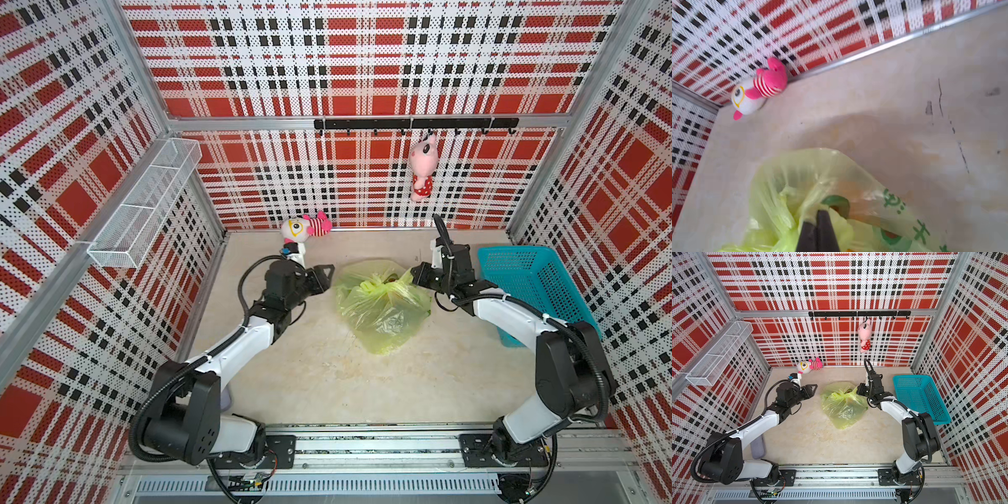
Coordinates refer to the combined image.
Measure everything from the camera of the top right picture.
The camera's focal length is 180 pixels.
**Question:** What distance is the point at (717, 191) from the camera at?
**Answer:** approx. 46.6 cm

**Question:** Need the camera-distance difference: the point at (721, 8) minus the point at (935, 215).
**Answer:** approx. 11.9 cm

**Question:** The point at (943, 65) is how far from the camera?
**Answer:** approx. 32.2 cm

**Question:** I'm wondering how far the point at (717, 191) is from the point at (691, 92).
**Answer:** approx. 42.4 cm

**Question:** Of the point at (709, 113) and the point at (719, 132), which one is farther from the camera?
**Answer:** the point at (709, 113)

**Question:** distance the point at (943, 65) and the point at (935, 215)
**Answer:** approx. 22.1 cm

